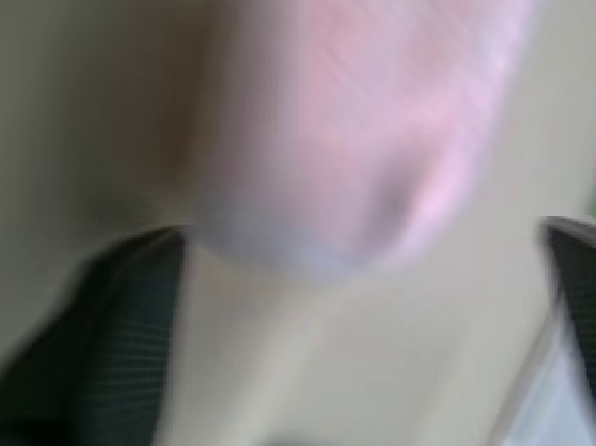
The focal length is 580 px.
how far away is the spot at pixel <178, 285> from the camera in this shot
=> 90 mm
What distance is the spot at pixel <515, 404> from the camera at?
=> 506 mm
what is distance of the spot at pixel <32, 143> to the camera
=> 79 mm
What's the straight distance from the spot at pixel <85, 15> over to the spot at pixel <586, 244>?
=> 79 mm
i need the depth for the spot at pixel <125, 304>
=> 70 mm
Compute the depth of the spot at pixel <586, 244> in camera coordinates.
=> 85 mm
